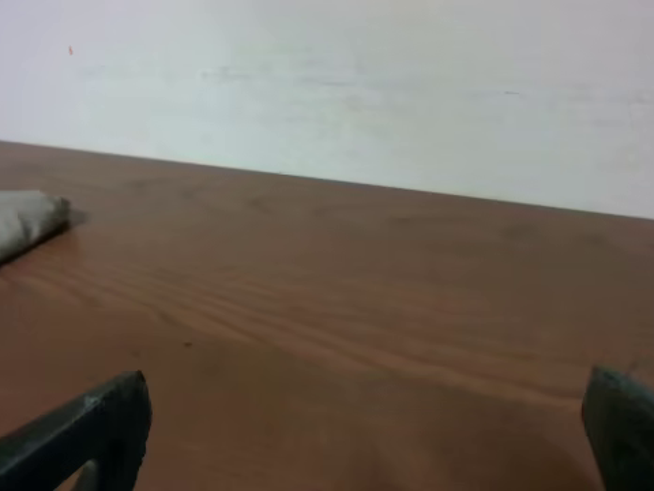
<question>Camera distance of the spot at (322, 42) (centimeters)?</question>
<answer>~56.3 centimetres</answer>
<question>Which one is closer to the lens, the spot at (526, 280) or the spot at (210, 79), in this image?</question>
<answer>the spot at (526, 280)</answer>
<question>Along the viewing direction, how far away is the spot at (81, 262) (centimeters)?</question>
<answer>~47.5 centimetres</answer>
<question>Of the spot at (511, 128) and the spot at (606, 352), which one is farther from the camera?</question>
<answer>the spot at (511, 128)</answer>
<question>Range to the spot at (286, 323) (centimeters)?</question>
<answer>~37.8 centimetres</answer>
